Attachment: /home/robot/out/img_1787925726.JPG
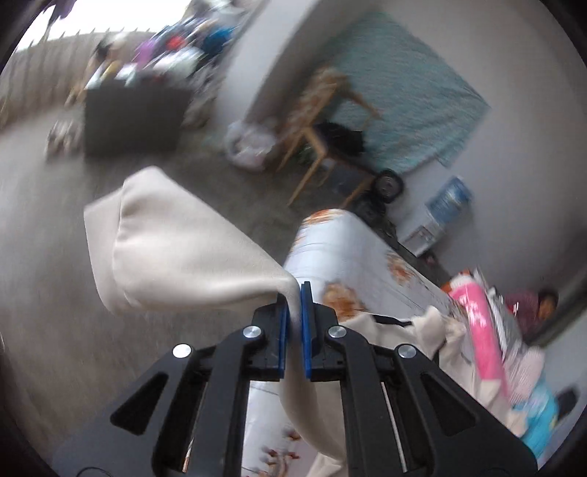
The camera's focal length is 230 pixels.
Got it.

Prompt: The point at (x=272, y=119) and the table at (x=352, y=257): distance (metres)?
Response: ~1.38 m

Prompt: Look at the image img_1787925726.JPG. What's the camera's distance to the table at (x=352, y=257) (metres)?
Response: ~0.41 m

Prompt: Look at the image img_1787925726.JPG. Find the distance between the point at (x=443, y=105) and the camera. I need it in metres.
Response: ~1.26 m

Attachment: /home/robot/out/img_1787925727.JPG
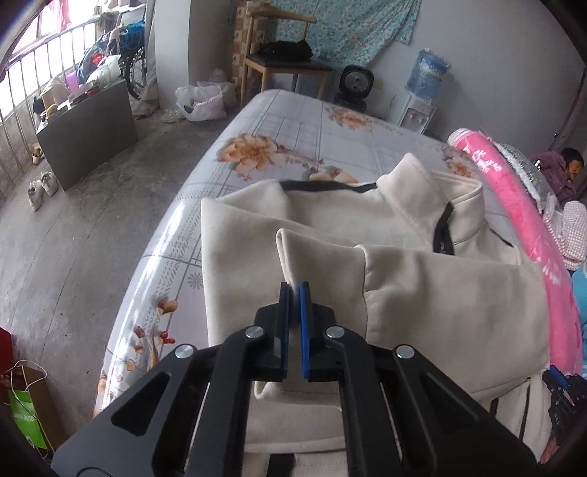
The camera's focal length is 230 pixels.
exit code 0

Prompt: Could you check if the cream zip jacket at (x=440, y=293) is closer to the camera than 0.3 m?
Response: yes

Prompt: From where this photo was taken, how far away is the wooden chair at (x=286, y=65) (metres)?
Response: ~0.87 m

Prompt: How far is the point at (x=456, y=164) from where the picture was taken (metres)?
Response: ~0.40 m

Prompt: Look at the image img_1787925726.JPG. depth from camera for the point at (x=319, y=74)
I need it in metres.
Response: ~1.30 m

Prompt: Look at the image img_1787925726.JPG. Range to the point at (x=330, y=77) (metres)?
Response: ~1.25 m

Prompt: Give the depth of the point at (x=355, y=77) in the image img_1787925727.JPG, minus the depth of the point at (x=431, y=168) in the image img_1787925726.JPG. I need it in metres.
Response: -0.29 m

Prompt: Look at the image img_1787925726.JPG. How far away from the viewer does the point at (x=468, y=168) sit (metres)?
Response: ~1.43 m

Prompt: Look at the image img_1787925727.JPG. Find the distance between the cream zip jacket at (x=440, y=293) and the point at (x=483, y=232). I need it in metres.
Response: ~0.19 m

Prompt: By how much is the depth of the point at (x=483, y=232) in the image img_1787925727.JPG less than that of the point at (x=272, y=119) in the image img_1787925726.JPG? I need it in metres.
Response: 1.22 m

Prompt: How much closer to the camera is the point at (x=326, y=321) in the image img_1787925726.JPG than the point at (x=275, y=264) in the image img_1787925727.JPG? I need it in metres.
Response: 0.08 m

